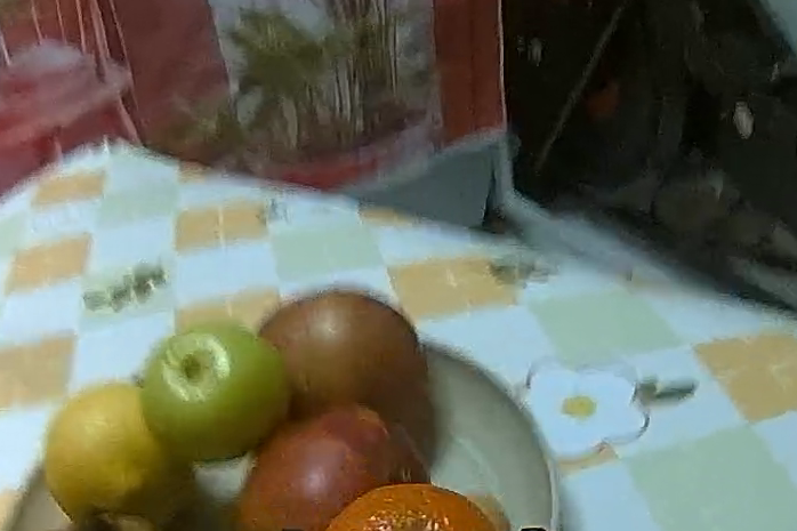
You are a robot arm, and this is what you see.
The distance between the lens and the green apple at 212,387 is 25.0 cm.
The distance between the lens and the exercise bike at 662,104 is 103.5 cm.
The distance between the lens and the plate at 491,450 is 29.6 cm.
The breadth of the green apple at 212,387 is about 4.7 cm.
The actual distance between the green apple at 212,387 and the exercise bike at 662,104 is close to 93.1 cm.
